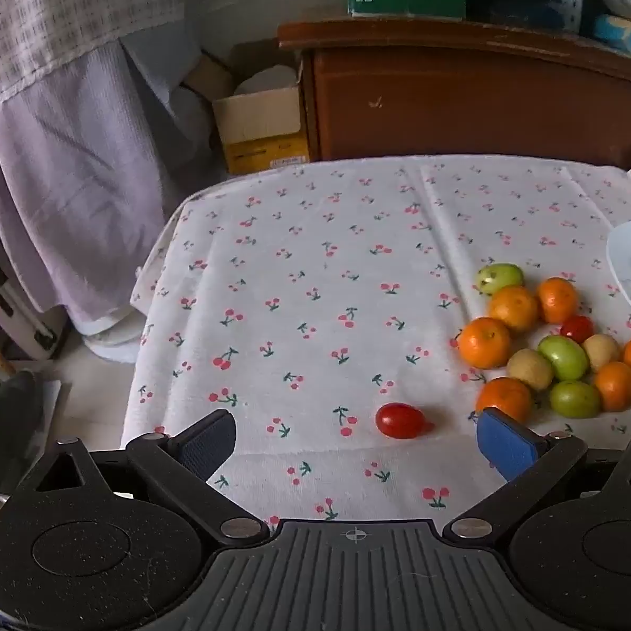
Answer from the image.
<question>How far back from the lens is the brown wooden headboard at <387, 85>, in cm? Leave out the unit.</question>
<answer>35.9</answer>
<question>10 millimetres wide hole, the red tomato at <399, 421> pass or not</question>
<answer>No</answer>
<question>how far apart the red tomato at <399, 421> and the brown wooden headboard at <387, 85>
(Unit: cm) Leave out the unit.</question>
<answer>33.6</answer>
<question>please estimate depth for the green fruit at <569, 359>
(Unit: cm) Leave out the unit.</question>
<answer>21.4</answer>
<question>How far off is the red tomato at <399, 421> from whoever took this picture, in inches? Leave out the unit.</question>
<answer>8.0</answer>
